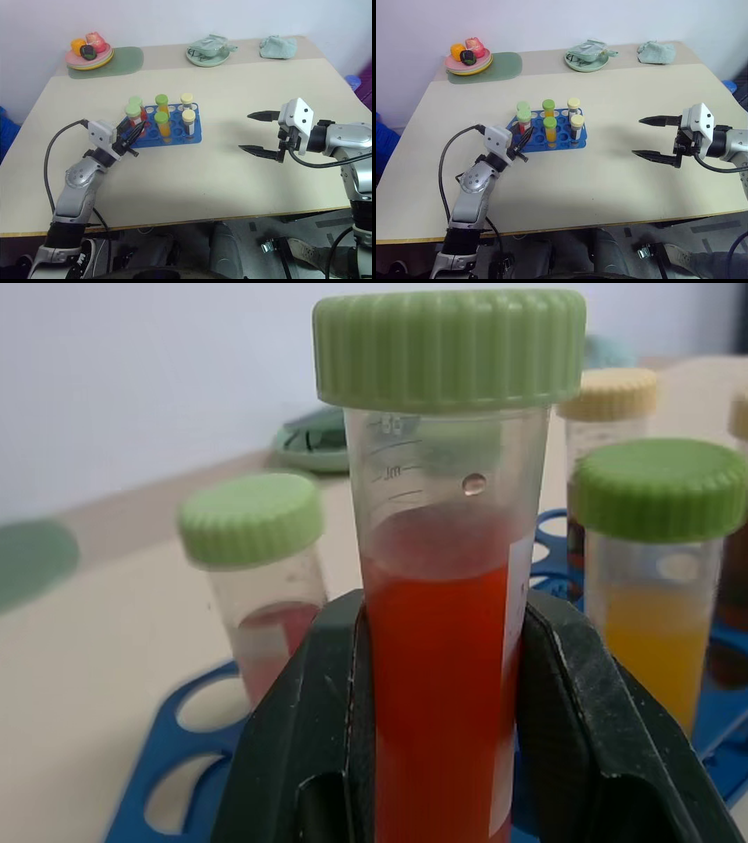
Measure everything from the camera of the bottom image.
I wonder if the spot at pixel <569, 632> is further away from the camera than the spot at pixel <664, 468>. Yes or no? No.
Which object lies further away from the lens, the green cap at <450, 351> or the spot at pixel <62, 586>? spot at pixel <62, 586>
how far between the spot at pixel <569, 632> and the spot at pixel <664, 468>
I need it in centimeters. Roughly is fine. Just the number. 6
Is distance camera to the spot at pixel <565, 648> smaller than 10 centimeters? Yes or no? Yes.
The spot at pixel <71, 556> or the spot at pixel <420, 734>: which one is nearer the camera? spot at pixel <420, 734>
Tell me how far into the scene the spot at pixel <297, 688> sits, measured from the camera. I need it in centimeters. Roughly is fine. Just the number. 7
